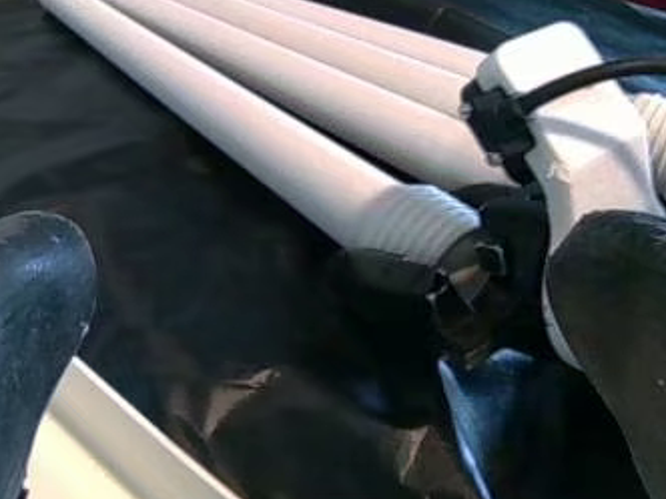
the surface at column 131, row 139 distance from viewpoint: 40.9 centimeters
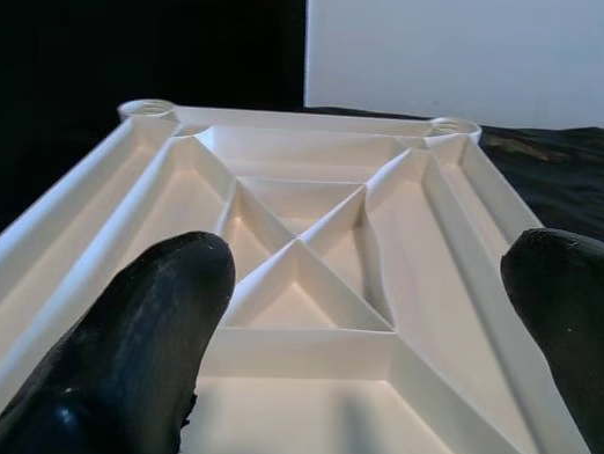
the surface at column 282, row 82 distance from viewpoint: 71.1 centimeters
